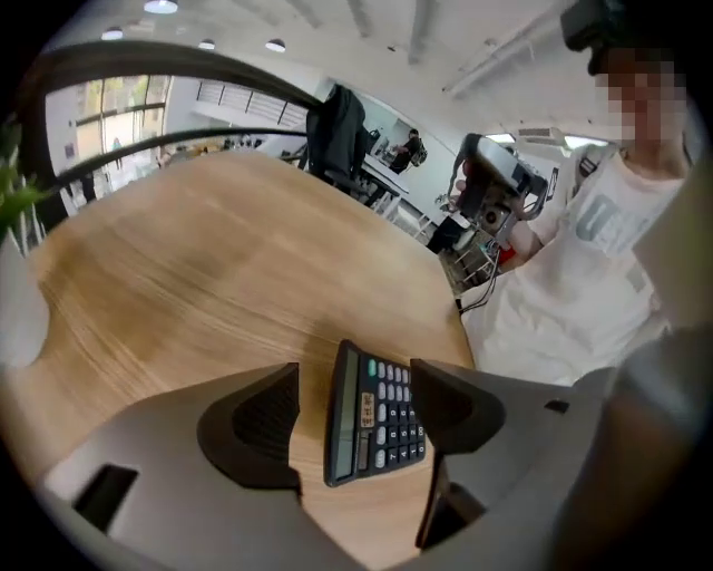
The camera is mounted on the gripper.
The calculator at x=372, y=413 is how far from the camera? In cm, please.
13.3

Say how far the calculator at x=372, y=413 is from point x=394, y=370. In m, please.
0.059

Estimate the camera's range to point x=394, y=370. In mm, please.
180

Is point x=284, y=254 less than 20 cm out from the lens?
No

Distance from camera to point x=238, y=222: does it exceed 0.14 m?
Yes

